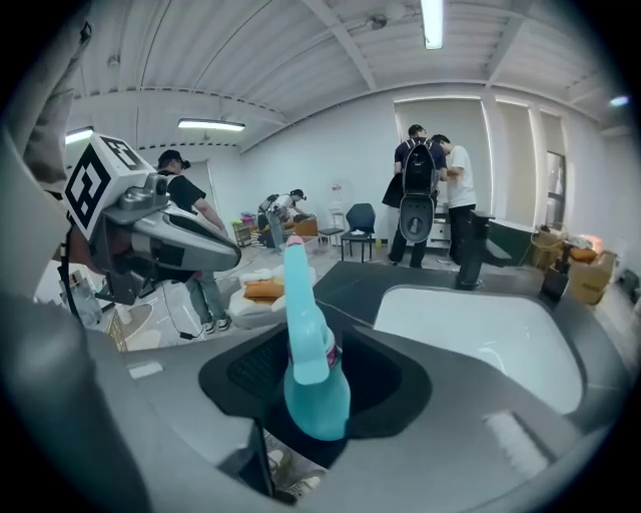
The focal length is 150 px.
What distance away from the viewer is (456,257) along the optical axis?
4.663 ft

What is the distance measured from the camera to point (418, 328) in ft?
0.767

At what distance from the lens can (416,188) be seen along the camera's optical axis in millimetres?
1166

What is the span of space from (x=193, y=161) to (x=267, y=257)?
3077 millimetres

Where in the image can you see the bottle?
(312, 381)

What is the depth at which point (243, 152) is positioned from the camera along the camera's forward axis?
138.28 inches

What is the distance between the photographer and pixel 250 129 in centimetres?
272.6

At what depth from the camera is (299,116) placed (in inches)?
92.10

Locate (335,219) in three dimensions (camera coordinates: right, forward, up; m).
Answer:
(0.241, 2.506, 0.552)

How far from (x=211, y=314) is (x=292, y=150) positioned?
3.239m

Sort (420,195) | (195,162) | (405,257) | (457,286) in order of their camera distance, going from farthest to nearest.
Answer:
(195,162)
(405,257)
(420,195)
(457,286)

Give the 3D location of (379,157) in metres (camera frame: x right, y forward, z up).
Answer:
(0.965, 2.170, 1.570)

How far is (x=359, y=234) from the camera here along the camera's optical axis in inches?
77.18

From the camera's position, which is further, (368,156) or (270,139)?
(270,139)

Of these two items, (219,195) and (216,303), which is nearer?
(216,303)

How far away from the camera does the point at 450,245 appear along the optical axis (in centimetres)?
170.1

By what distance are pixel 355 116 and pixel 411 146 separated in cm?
170.0

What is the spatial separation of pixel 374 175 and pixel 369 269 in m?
2.430
